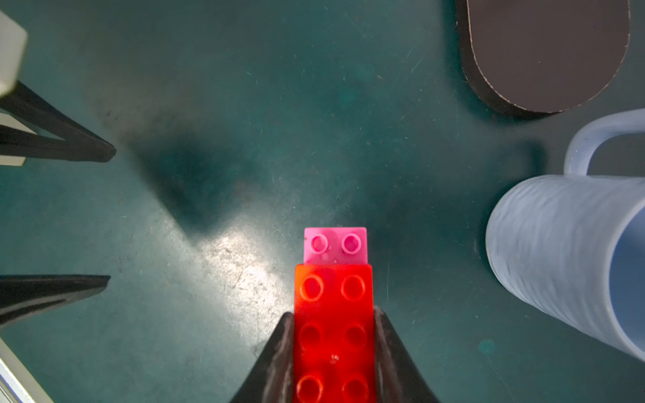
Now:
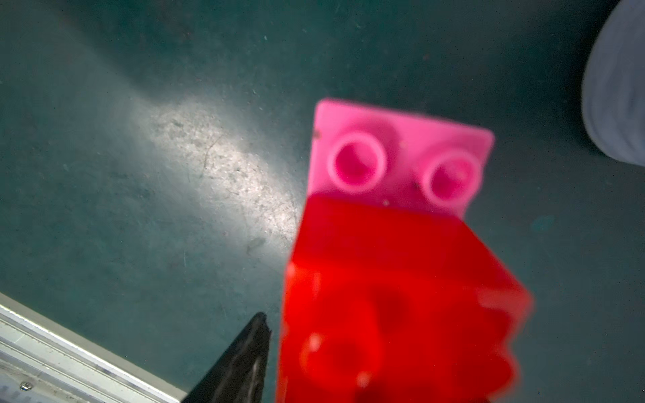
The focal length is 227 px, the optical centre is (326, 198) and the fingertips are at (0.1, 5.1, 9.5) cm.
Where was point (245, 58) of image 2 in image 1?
[280, 216]
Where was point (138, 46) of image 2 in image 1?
[218, 205]
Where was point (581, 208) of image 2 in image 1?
[512, 334]
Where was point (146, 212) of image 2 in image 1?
[185, 311]
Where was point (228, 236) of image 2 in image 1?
[242, 337]
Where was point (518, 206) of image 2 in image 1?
[465, 329]
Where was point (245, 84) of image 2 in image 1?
[277, 231]
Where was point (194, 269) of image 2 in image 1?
[206, 365]
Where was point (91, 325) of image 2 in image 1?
out of view
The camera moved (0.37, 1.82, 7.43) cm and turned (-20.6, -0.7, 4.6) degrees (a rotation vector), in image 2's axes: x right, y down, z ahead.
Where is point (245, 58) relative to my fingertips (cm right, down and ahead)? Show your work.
Same point in image 1: (280, 216)
Lens distortion: small, but non-square pixels can throw off triangulation
Depth: about 12.5 cm
Right of the camera: about -4.5 cm
Down from the camera: about -7.2 cm
Offset = (right, down, depth) - fingertips = (-4.5, -7.2, 12.5) - (0.1, 5.1, 9.5) = (-4.6, -12.3, 3.0) cm
Is that point where the fingertips would close? no
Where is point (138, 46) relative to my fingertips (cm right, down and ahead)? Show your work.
Same point in image 1: (218, 205)
Lens distortion: small, but non-square pixels can throw off triangulation
Depth: about 12.4 cm
Right of the camera: about -10.3 cm
Down from the camera: about -7.8 cm
Offset = (right, down, depth) - fingertips = (-10.3, -7.8, 12.4) - (0.1, 5.1, 9.5) = (-10.4, -12.9, 2.9) cm
Is that point where the fingertips would close? no
